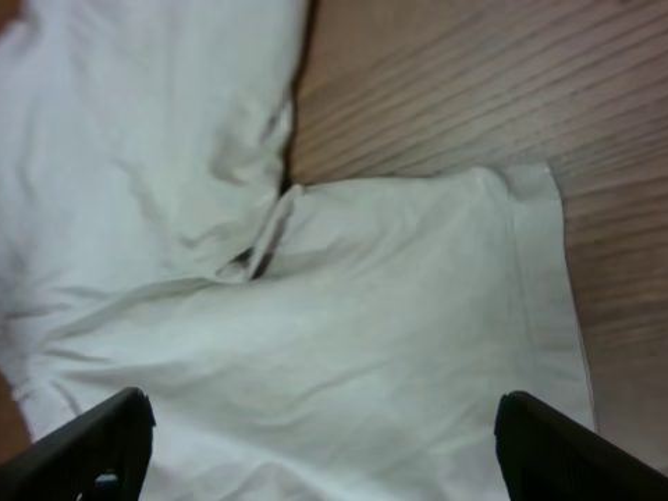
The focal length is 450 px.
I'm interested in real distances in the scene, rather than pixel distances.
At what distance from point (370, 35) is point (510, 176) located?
129mm

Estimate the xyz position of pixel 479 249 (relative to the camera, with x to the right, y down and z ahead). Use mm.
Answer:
(92, -1, 288)

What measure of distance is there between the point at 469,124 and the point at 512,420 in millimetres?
228

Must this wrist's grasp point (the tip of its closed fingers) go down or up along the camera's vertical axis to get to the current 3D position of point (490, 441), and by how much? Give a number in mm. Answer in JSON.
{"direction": "down", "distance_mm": 91}

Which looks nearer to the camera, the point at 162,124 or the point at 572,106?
the point at 572,106

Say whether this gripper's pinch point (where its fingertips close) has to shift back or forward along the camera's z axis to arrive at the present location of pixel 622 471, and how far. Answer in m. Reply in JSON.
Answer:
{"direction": "back", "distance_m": 0.034}

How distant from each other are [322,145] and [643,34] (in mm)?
195

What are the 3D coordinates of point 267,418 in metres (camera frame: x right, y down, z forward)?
(-0.054, 0.136, 0.364)

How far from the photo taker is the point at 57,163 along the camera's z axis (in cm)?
42.7

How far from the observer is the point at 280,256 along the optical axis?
34.4cm

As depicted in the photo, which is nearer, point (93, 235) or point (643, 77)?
point (643, 77)

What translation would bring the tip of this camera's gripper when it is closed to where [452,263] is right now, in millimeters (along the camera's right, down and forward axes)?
(79, -26, 200)

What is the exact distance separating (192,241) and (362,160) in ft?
0.528

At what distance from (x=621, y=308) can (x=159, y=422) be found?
1.222 ft

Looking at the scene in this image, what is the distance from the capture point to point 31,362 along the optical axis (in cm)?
47.8

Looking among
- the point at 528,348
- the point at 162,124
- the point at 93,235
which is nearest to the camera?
the point at 528,348

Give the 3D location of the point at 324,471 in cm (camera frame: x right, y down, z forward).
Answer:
(-0.7, 16.7, 34.1)

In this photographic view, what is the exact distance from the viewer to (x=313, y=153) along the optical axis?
0.323m

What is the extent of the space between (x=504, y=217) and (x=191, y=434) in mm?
308

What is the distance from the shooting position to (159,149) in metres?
0.377

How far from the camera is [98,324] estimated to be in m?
0.430

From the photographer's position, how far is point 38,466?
0.195ft

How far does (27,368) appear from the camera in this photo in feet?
1.578

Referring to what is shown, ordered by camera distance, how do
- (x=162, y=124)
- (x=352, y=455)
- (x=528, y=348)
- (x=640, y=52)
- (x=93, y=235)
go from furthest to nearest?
1. (x=93, y=235)
2. (x=162, y=124)
3. (x=352, y=455)
4. (x=528, y=348)
5. (x=640, y=52)

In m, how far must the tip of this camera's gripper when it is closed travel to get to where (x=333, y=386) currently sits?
0.253

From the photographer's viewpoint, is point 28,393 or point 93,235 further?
point 28,393

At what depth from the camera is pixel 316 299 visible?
13.24 inches
